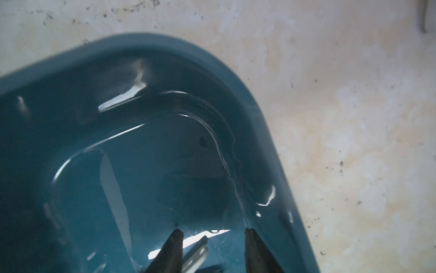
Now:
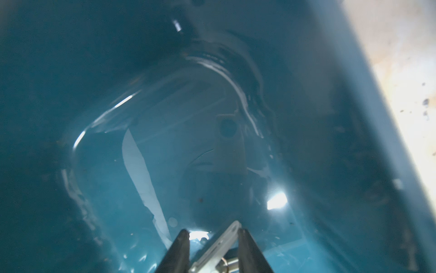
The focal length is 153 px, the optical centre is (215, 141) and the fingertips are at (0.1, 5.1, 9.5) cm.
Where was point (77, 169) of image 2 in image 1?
[57, 193]
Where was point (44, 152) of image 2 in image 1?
[29, 177]
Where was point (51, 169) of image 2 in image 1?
[32, 196]
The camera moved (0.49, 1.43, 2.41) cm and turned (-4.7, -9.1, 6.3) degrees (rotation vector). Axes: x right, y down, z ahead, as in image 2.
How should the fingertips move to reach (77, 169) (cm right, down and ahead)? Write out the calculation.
Match in image 1: (57, 193)
Lens distortion: small
Without the rotation = (57, 193) rotated by (4.7, 9.1, -6.3) degrees = (108, 187)
Shift in x = 108 - 77 = 31 px
Pixels from centre = 108 - 215 = -107 px
Depth = (focal length * move right - pixels from centre * move ahead) / shift = (153 * 0.49 - (-107) * 2.41) / 31 = (74.97 - (-257.87)) / 31 = 332.84 / 31 = 10.7 cm
Right of the camera ~ -9.7 cm
Down from the camera ~ 1.8 cm
From the fingertips = (right, down, depth) - fingertips = (-9.7, 1.8, 10.7) - (0.1, 5.1, 9.5) = (-9.8, -3.3, 1.2) cm
Would the fingertips close on that exact spot? no
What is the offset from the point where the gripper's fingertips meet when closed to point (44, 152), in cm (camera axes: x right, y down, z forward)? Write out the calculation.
Match in image 1: (29, 177)
Lens distortion: small
Without the rotation = (29, 177) rotated by (4.7, 9.1, -6.3) degrees = (86, 175)
Shift in x = 86 - 44 = 42 px
Pixels from centre = 86 - 215 = -129 px
Depth = (focal length * move right - pixels from centre * move ahead) / shift = (153 * 0.49 - (-129) * 2.41) / 42 = (74.97 - (-310.89)) / 42 = 385.86 / 42 = 9.2 cm
Right of the camera = (x - centre x) * depth / focal length = (44 - 215) * 9.2 / 153 = -10.3 cm
Down from the camera = (y - centre y) * depth / focal length = (152 - 141) * 9.2 / 153 = 0.7 cm
From the fingertips = (right, down, depth) - fingertips = (-10.3, 0.7, 9.2) - (0.1, 5.1, 9.5) = (-10.4, -4.4, -0.3) cm
Would the fingertips close on that exact spot? no
